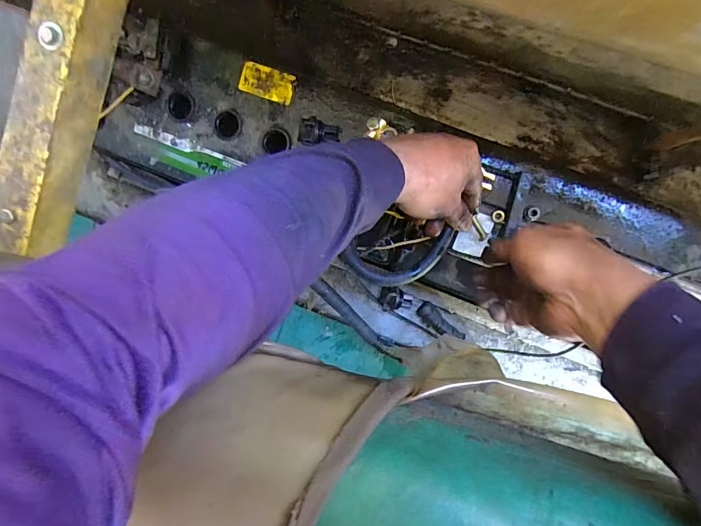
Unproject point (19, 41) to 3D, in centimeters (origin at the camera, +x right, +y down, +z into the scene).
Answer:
(-24.4, -16.3, 30.4)

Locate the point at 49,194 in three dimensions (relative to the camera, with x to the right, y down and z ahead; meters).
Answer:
(-0.234, -0.053, 0.320)

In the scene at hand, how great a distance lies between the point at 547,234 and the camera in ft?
0.92

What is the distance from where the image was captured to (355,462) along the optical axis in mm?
196

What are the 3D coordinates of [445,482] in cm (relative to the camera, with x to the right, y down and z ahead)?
(4.6, 10.7, 19.1)

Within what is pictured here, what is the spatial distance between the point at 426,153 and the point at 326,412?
0.682 ft

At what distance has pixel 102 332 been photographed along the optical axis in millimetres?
158

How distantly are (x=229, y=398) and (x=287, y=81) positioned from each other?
1.185 ft

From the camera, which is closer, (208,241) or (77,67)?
(208,241)

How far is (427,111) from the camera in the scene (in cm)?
48.6

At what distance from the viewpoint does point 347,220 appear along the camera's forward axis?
26.3 centimetres

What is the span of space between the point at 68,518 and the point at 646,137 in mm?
557

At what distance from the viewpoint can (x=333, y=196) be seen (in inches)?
9.94

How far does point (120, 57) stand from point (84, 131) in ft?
0.58

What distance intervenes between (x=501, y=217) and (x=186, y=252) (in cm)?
33.5

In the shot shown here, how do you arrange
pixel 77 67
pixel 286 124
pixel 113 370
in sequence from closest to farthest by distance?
pixel 113 370 < pixel 77 67 < pixel 286 124

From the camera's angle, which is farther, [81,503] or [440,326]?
[440,326]

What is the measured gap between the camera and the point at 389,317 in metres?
0.53

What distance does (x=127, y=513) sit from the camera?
159mm

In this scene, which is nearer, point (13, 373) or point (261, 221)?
point (13, 373)

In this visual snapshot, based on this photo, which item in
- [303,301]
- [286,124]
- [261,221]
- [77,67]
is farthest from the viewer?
[303,301]

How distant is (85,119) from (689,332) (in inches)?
16.75

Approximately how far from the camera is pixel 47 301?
0.15m
